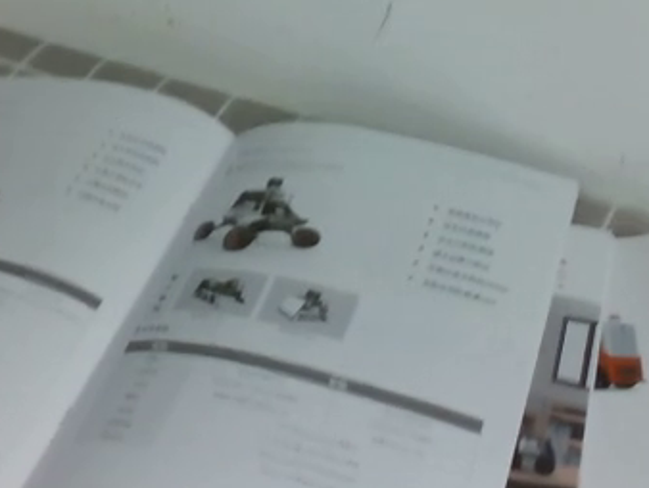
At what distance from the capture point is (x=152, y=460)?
51.7 centimetres

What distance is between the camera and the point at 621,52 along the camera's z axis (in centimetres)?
58.3

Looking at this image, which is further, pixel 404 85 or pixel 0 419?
pixel 404 85

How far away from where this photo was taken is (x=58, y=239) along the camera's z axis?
0.603m

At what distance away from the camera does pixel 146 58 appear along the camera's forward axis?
2.463 ft

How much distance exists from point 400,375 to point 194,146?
0.194 m

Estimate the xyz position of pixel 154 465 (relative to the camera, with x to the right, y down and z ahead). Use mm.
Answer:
(-75, 97, 516)

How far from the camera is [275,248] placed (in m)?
0.605

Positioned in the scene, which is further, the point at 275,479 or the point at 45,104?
the point at 45,104

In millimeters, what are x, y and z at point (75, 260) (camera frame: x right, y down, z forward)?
(-127, 8, 595)

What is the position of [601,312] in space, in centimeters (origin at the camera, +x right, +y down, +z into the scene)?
(13.8, 3.4, 58.6)

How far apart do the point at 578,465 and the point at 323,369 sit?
122 millimetres

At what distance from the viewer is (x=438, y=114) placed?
2.199 feet

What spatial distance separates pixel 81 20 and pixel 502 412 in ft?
1.288

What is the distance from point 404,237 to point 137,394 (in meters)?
0.163

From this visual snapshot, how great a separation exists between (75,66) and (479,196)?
0.281 meters

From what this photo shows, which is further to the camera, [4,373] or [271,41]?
[271,41]

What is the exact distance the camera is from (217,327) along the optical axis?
0.568 meters

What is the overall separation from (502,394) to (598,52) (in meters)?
0.181

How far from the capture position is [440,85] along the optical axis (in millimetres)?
655

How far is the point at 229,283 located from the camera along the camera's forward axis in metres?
0.588
